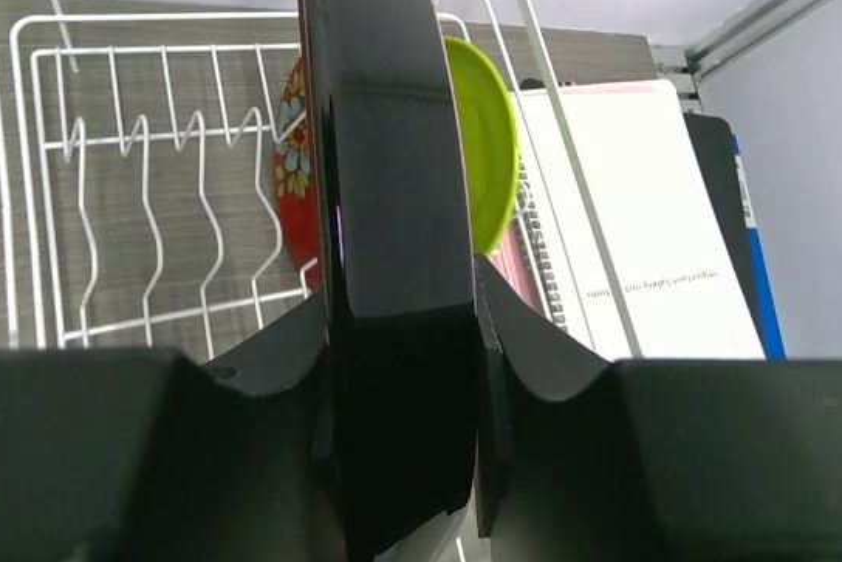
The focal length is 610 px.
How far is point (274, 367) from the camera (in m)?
0.075
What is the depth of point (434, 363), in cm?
9.1
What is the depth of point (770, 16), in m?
0.557
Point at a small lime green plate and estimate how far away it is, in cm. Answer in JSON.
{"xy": [488, 132], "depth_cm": 32.8}
